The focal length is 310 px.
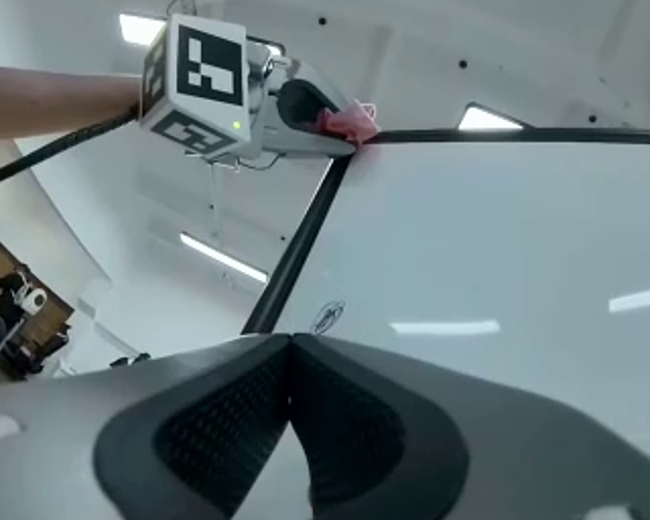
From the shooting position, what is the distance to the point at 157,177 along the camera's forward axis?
388.0 cm

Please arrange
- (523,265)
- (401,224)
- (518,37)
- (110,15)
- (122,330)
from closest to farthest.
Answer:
(523,265) < (401,224) < (518,37) < (110,15) < (122,330)

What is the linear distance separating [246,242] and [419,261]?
427.0 cm

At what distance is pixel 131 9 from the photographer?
6.406ft

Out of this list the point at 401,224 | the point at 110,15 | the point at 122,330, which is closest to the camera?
the point at 401,224

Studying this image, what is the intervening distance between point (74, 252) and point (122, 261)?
0.947 metres

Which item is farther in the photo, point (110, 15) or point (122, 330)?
point (122, 330)

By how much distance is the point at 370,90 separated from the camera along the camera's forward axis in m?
2.244

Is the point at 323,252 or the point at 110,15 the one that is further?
the point at 110,15

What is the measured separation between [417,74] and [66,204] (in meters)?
4.080

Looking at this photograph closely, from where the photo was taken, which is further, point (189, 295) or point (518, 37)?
point (189, 295)

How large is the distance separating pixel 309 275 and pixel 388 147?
16.9 centimetres

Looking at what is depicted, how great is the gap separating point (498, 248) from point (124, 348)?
5.202 meters

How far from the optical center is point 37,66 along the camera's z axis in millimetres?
1896

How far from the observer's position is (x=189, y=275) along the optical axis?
15.744 ft

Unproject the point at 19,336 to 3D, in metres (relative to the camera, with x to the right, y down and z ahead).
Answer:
(-4.713, 1.526, 3.593)

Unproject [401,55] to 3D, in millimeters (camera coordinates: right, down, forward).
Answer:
(618, -1497, 1957)

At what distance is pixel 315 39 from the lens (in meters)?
1.995

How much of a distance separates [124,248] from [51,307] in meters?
1.670

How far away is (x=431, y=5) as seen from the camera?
1.615 m

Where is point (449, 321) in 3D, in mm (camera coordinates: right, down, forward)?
(75, 39, 186)

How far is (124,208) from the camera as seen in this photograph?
4.014m

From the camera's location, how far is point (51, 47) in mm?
1913
